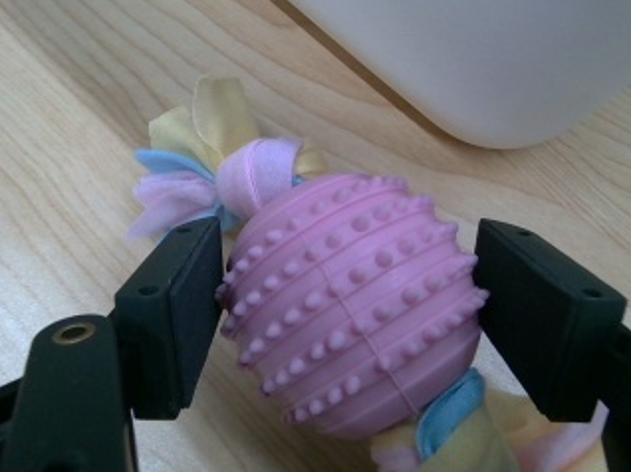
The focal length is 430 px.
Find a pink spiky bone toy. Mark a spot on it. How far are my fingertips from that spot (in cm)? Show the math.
Where the fingertips would meet: at (346, 259), depth ≈ 11.2 cm
Pink spiky bone toy: at (350, 296), depth ≈ 7.2 cm
Forward = object depth - fingertip depth = 7.2 - 11.2 = -4.0 cm
Right of the fingertips ≈ -0.3 cm
Down from the fingertips ≈ 0.4 cm
Distance = sqrt(forward^2 + right^2 + down^2) = sqrt((-4.0)^2 + (-0.3)^2 + 0.4^2) = 4.0 cm
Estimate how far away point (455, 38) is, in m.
0.110
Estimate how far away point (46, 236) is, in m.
0.126
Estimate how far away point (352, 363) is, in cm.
7.2
